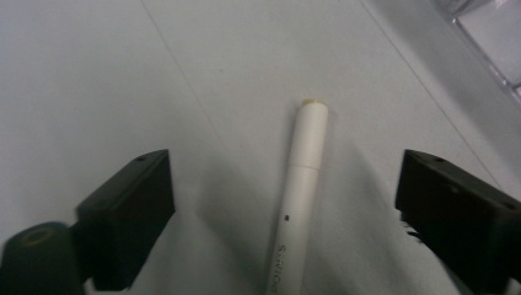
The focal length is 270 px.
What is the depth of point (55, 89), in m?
0.124
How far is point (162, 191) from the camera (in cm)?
8.3
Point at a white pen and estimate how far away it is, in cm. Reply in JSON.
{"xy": [300, 203], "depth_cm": 10.2}
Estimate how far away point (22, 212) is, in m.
0.114
